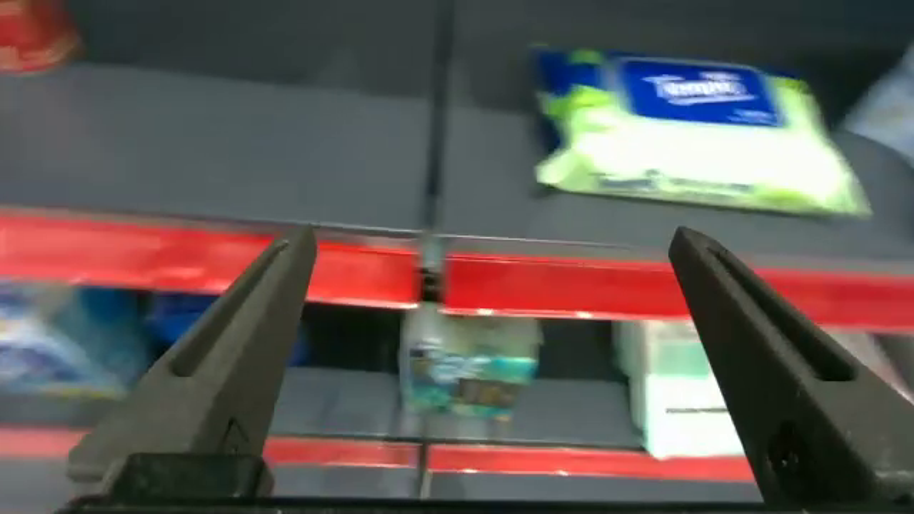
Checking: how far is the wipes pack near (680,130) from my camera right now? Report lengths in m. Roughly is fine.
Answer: 0.28m
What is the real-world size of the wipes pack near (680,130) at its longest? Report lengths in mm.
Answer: 180mm
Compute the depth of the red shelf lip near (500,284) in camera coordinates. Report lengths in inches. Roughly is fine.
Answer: 11in
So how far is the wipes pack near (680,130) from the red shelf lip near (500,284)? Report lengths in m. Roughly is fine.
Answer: 0.14m
